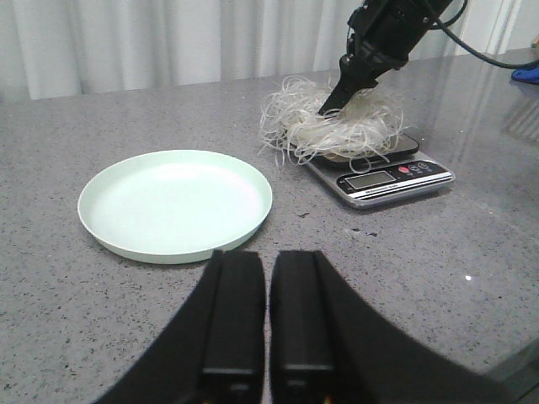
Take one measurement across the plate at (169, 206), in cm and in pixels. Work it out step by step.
Real size ≈ 17.6 cm
Edge pixels: (77, 207), (269, 207)
Size in the image = 269 − 77 = 192 px
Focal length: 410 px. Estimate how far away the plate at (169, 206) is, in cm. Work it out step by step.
Depth = focal length × real size / size in the image = 410 × 17.6 / 192 = 37.6 cm
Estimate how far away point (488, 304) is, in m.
0.332
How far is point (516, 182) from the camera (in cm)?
50.9
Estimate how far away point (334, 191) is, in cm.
46.3
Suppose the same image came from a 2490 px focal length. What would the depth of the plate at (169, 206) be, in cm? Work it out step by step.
Depth = focal length × real size / size in the image = 2490 × 17.6 / 192 = 228.2 cm
